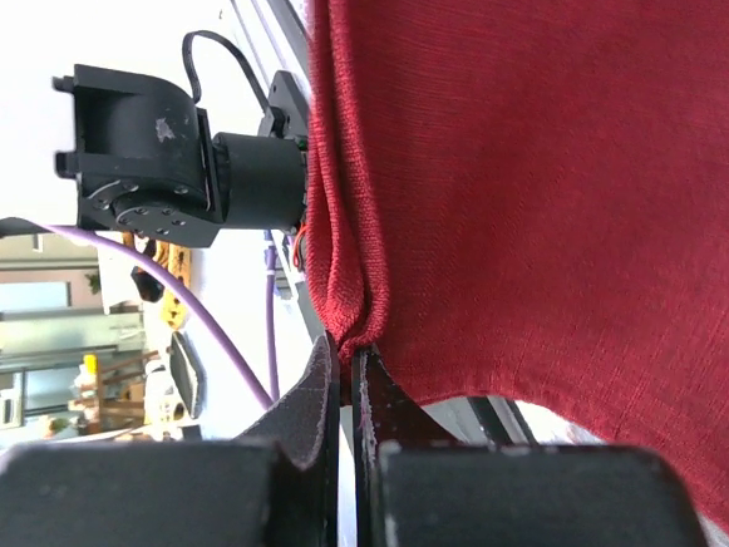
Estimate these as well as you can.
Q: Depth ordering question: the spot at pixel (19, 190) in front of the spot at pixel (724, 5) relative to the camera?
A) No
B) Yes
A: A
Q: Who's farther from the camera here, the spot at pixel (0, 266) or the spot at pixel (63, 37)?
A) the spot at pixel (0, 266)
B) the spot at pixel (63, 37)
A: A
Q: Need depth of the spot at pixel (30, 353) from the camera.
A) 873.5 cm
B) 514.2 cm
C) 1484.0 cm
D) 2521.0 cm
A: B
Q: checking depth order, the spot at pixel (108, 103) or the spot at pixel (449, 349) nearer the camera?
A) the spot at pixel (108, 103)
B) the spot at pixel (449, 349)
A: B
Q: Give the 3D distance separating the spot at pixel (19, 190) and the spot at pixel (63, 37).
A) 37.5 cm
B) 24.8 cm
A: A
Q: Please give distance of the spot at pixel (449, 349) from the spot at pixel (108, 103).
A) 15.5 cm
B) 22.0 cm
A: B
